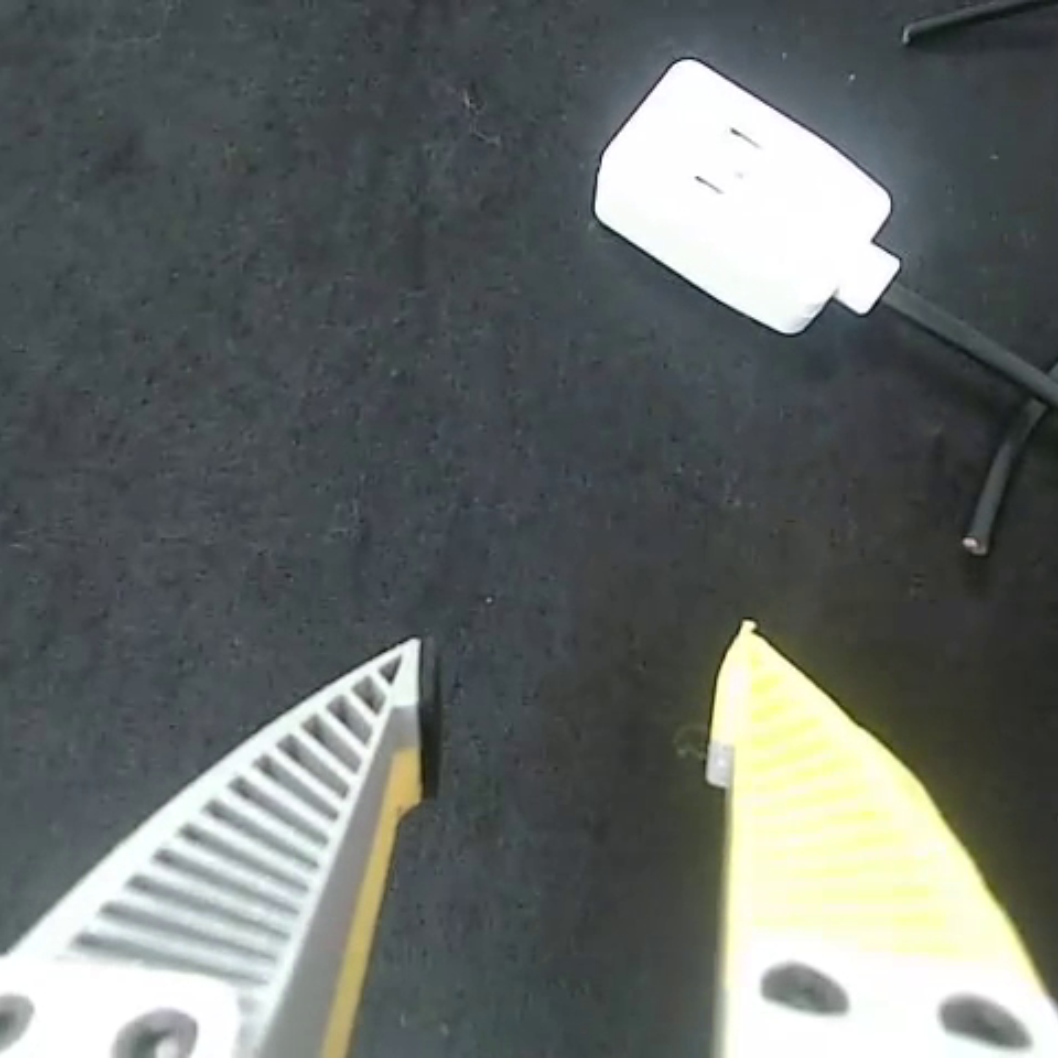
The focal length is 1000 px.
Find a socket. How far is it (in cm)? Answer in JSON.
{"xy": [746, 197], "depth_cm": 18.0}
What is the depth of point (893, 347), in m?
0.196
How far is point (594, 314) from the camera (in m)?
0.198
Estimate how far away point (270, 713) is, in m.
0.181
